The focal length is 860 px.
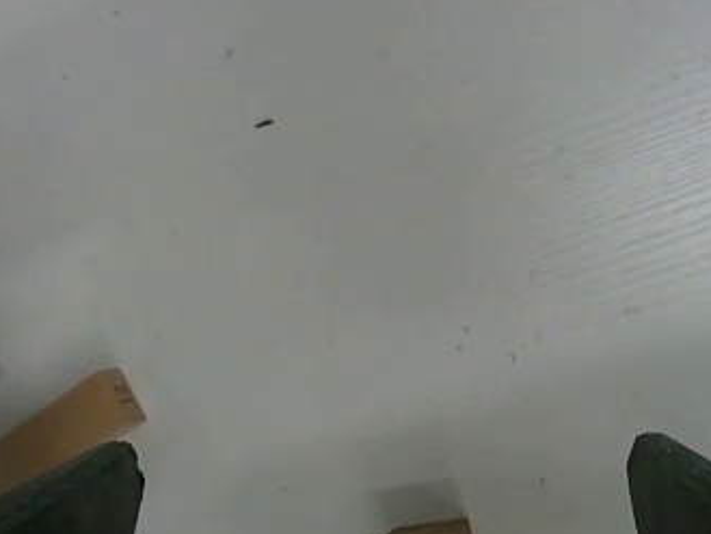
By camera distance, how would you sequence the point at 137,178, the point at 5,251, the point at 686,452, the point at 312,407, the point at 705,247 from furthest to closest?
the point at 5,251, the point at 137,178, the point at 312,407, the point at 705,247, the point at 686,452

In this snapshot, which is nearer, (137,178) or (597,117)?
(597,117)

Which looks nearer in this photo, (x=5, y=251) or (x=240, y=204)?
(x=240, y=204)

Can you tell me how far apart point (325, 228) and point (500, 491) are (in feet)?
0.379

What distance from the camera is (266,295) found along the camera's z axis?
329 millimetres

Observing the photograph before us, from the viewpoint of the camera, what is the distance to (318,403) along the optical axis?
321mm

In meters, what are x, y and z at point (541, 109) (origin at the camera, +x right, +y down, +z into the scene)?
(0.064, -0.053, 0.293)

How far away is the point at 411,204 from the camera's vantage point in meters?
0.309

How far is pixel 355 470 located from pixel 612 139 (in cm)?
14.9

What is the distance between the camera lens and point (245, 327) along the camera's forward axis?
13.09 inches

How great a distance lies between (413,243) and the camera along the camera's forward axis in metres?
0.309

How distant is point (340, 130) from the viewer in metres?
0.320

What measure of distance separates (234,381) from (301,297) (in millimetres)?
44

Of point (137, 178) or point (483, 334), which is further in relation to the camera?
point (137, 178)

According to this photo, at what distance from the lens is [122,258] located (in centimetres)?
35.3

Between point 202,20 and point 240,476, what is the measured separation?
17.7 centimetres

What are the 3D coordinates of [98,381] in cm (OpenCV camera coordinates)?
(-10.2, 4.6, 34.3)

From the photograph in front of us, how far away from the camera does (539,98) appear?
0.294 m

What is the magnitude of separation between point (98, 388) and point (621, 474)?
7.98 inches

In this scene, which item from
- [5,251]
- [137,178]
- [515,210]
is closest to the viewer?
[515,210]

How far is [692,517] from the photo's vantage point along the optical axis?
111mm

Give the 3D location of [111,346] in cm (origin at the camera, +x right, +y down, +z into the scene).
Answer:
(-9.9, 3.3, 35.4)

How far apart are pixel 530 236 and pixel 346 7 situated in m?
0.108
